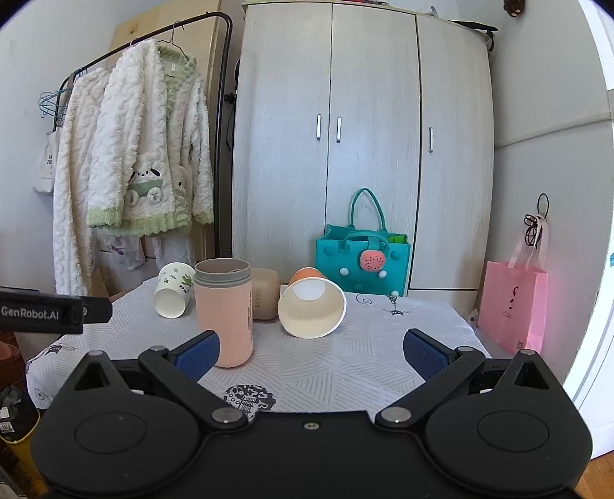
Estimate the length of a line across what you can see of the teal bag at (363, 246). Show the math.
True span ≈ 28.5 cm
Edges: (339, 226), (405, 283)
Span in the image = √((405 - 339)² + (283 - 226)²) = 87 px
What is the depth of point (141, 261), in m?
1.192
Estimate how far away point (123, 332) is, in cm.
32.2
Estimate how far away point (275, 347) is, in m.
0.336
